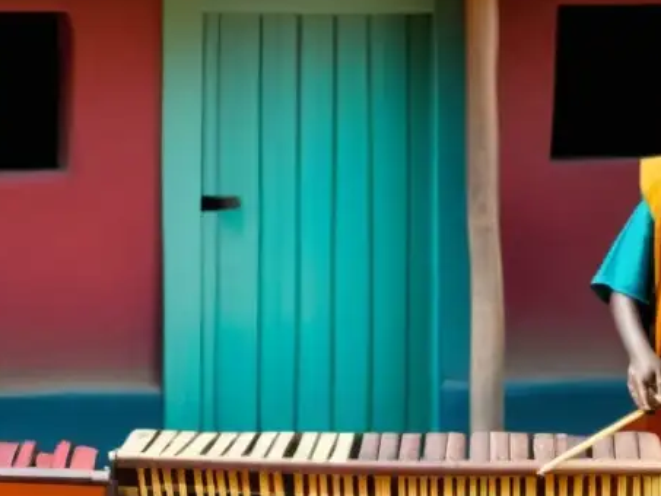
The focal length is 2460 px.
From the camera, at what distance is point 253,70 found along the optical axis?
1004 centimetres

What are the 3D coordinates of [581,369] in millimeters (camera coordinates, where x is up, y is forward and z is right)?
(-513, 10434, 1054)

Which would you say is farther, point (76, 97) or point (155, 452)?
point (76, 97)

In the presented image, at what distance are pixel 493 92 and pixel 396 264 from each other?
1.22 meters

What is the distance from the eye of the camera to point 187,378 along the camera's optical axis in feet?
32.6

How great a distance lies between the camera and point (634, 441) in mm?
6270

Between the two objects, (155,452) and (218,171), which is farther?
(218,171)

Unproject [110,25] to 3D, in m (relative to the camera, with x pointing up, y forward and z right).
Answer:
(0.89, 9.83, -0.88)

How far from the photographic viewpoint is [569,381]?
10.4 m

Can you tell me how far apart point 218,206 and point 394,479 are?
3973 mm

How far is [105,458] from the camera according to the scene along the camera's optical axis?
957cm

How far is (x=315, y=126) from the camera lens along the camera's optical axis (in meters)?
10.1

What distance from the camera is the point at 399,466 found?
612 cm

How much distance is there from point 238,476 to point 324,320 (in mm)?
3965

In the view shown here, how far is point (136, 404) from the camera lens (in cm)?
988

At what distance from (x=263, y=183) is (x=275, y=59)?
1.67 feet

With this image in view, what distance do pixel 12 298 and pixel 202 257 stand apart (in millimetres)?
791

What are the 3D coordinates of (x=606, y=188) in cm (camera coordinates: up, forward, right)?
(25, 1042, 115)

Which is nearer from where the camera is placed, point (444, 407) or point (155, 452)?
point (155, 452)

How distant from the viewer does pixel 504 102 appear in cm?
1026

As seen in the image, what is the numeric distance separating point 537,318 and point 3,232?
228 centimetres
